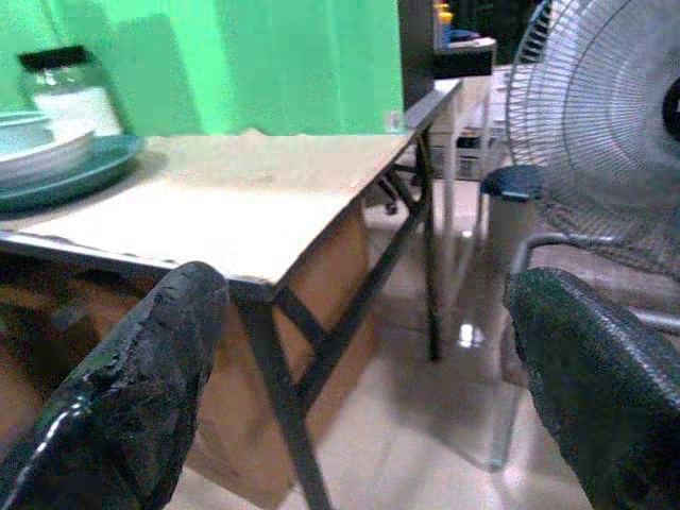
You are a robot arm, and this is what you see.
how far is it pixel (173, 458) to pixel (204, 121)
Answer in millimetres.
689 millimeters.
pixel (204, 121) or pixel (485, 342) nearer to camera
Pixel (204, 121).
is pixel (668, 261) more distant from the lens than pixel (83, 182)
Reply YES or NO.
YES.
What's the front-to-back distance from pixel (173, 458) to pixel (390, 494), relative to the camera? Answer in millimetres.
734 millimeters.
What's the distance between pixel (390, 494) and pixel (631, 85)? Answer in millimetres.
759 millimeters.
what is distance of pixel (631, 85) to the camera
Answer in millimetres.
471 millimeters.
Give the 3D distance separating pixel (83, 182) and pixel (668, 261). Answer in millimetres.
797 millimeters.
